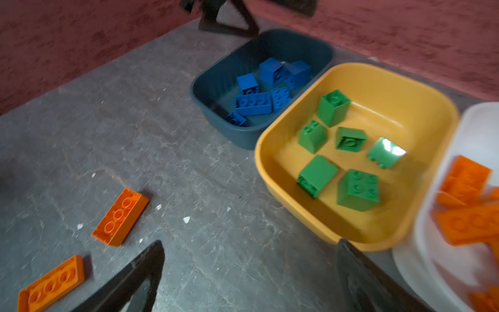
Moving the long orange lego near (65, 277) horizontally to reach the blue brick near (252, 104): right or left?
Right.
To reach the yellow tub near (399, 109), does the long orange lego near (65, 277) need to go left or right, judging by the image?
Right.
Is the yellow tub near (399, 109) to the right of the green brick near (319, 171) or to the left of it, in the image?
Right.
